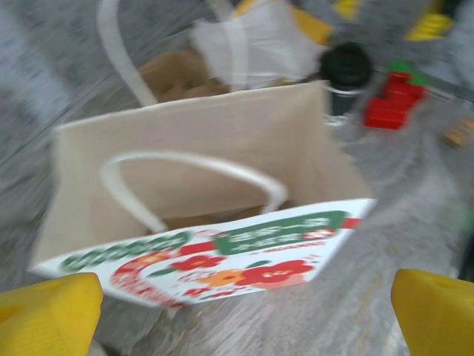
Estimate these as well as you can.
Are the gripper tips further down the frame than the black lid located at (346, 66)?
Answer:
Yes.
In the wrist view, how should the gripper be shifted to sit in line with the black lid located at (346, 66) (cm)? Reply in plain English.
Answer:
Depth aside, aligning with the black lid located at (346, 66) needs a move of 15.5 cm right and 3.6 cm up.
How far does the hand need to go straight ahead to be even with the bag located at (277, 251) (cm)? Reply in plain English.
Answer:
The forward offset of the bag located at (277, 251) from the gripper's fingertips along the approach axis is 13.3 cm.
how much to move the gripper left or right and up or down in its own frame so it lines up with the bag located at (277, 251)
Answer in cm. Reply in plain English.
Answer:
The in-plane displacement from the gripper axis to the bag located at (277, 251) amounts to 2.9 cm right and 9.5 cm down.
